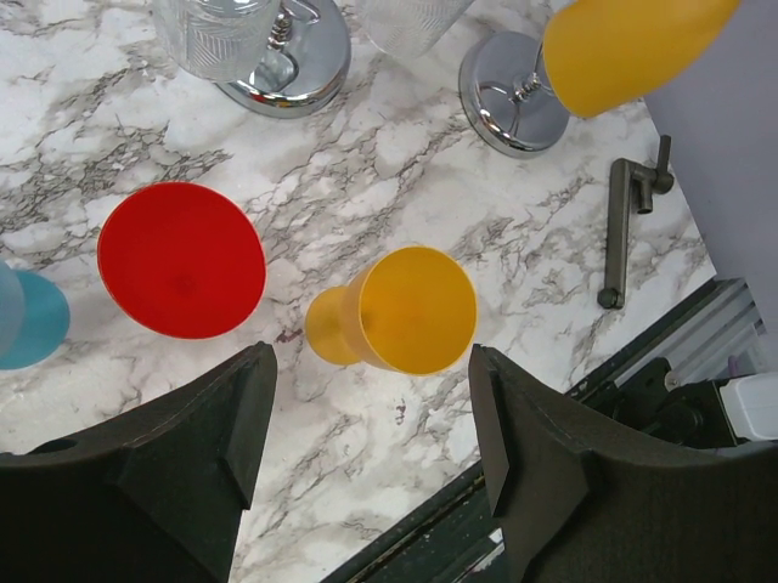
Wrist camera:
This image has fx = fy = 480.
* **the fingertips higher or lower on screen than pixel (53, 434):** higher
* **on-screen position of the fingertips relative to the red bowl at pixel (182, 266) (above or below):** below
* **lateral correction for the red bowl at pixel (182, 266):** left
